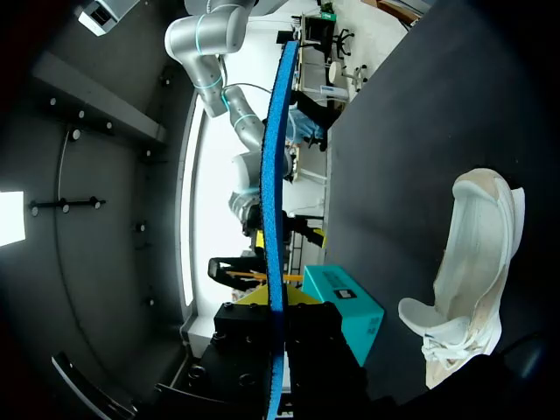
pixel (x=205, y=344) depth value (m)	2.67
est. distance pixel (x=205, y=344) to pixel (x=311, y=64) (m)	6.12
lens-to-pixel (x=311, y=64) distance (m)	3.01
